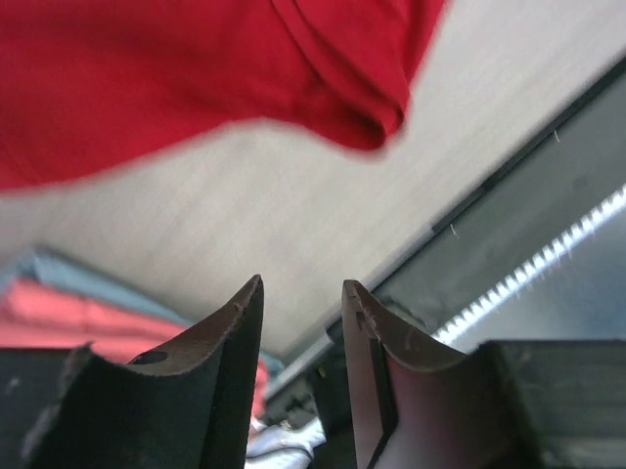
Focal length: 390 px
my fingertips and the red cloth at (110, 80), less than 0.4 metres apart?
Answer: Yes.
